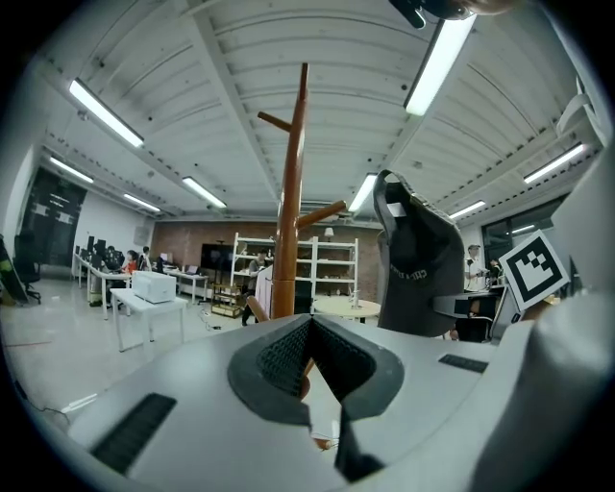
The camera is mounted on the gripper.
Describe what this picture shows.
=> A wide-angle view over a gripper shows a brown wooden post with short pegs and a dark object beside it, in a large white-ceilinged room with desks, shelves and a few people.
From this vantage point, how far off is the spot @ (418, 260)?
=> 0.20 metres
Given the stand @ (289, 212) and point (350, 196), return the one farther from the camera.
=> point (350, 196)
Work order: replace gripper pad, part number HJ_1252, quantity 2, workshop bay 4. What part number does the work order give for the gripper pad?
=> The part number is HJ_1252.
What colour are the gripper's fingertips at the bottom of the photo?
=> The gripper's fingertips are black or dark grey.
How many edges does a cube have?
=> A cube has twelve edges.
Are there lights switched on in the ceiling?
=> Yes, several are on.
